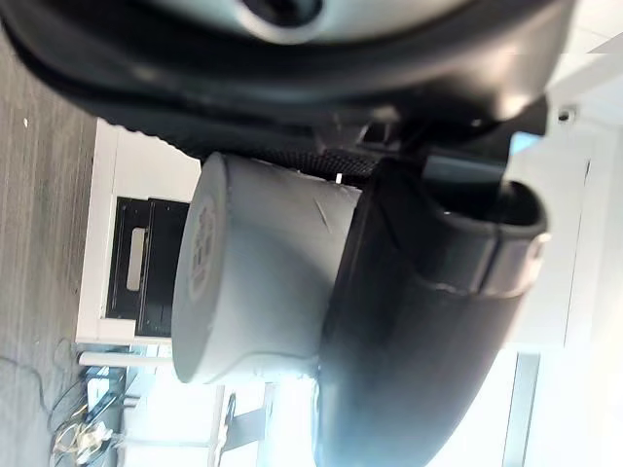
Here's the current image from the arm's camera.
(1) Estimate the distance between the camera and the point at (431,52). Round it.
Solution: 5 cm
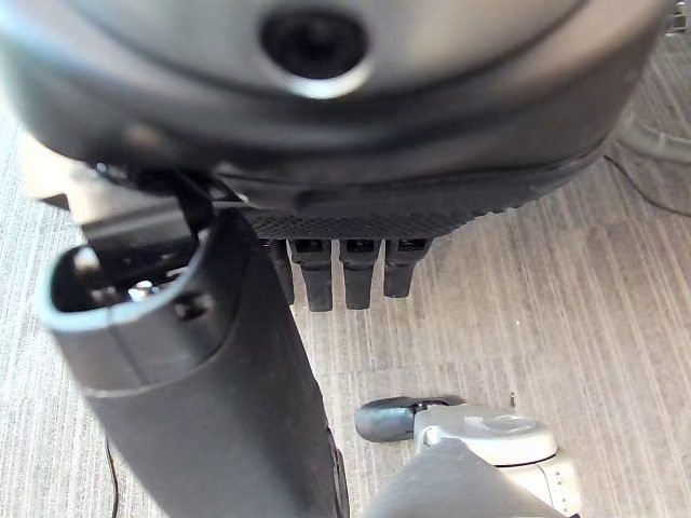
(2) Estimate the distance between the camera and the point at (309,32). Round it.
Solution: 4 cm
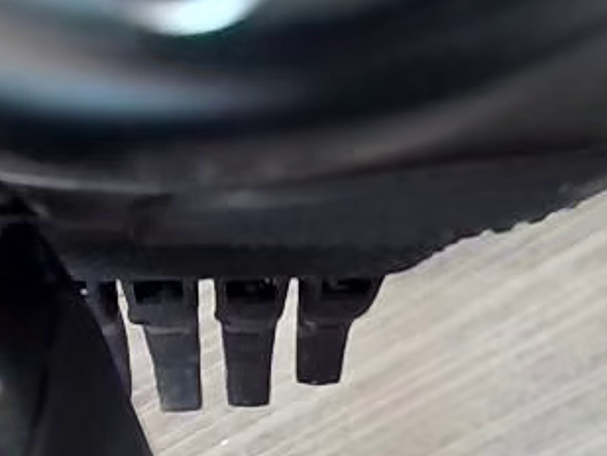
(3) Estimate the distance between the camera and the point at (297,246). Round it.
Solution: 7 cm
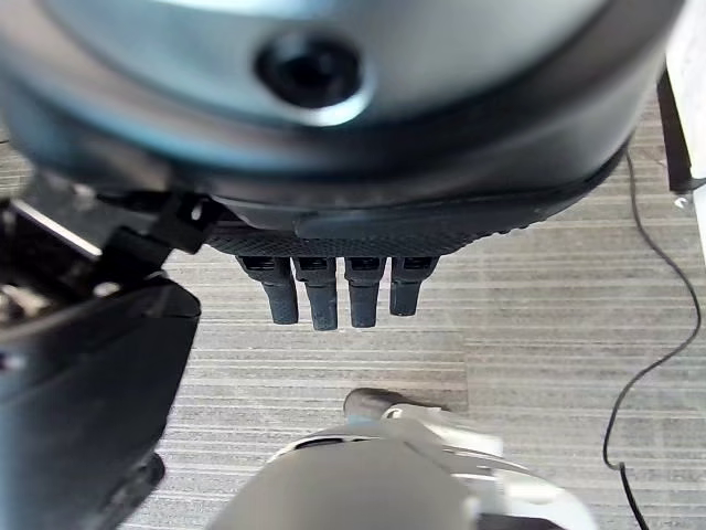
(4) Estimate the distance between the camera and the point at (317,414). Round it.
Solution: 62 cm
